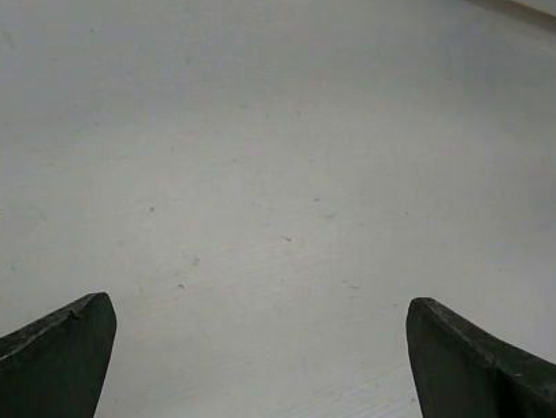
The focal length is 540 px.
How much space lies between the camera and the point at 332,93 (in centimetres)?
42.2

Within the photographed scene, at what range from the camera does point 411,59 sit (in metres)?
0.453

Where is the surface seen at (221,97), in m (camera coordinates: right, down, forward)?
(-0.041, -0.080, 0.397)

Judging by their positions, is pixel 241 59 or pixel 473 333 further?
pixel 241 59

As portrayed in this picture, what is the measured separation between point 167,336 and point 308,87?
0.214m

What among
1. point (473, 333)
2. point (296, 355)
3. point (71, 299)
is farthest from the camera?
point (296, 355)

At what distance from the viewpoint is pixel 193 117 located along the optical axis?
38.6 centimetres

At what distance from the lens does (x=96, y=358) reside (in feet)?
0.446

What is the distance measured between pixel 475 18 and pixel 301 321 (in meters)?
0.318

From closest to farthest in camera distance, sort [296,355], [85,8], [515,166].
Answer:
[296,355]
[85,8]
[515,166]

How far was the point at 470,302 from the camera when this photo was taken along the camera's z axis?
39.5 cm

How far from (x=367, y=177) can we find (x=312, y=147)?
4.7 centimetres

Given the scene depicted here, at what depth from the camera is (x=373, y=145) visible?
1.367 ft

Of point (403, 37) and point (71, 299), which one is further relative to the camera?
point (403, 37)

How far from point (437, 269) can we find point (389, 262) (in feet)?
0.127

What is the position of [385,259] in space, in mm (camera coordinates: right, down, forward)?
(78, 37, 388)

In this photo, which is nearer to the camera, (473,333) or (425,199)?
(473,333)

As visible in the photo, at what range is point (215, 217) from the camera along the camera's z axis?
0.367 meters

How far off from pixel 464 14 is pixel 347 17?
0.115 m

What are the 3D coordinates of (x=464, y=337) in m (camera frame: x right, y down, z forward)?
(0.038, 0.026, 0.106)

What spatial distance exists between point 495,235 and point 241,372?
0.740ft

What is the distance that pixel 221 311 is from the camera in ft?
1.138

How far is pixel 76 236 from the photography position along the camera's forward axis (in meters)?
0.340
